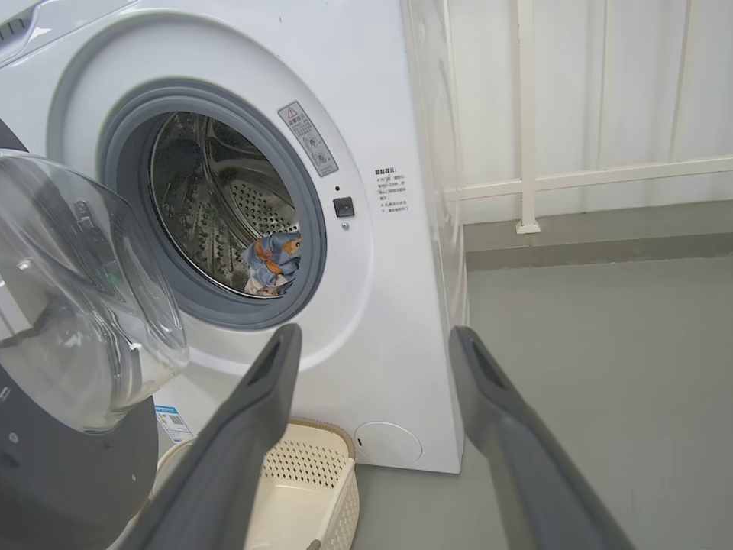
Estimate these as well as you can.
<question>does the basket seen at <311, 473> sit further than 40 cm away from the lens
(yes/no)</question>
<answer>Yes</answer>
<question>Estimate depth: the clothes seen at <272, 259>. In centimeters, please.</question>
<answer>62.1</answer>
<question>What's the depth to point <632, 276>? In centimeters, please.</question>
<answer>97.3</answer>
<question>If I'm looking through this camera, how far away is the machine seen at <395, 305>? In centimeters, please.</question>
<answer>43.4</answer>
